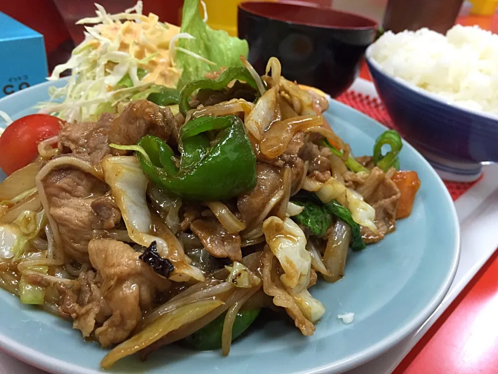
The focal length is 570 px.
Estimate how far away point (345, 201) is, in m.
0.287
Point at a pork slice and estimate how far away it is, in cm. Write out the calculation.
Position in the image: (77, 208)
Opposite edges: (68, 168), (87, 260)
Size in the image = √((87 - 68)² + (260 - 168)²) = 94 px
Physical size ≈ 4.1 cm
Distance = focal length × physical size / size in the image = 570 × 4.1 / 94 = 24.9 cm
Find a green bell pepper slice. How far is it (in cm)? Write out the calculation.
Position in the image: (203, 160)
Opposite edges: (140, 163), (255, 157)
Size in the image = √((255 - 140)² + (163 - 157)²) = 115 px
Physical size ≈ 4.8 cm
Distance = focal length × physical size / size in the image = 570 × 4.8 / 115 = 23.8 cm
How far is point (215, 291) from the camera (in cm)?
23.3
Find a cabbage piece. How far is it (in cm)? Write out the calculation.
Position in the image: (141, 214)
Opposite edges: (108, 158), (185, 280)
Size in the image = √((185 - 108)² + (280 - 158)²) = 144 px
Physical size ≈ 6.0 cm
Distance = focal length × physical size / size in the image = 570 × 6.0 / 144 = 23.8 cm
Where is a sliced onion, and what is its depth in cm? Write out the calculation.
Position in the image: (160, 329)
Opposite edges: (100, 363), (220, 301)
Size in the image = √((220 - 100)² + (363 - 301)²) = 135 px
Physical size ≈ 5.2 cm
Distance = focal length × physical size / size in the image = 570 × 5.2 / 135 = 22.0 cm
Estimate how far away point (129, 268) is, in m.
0.218
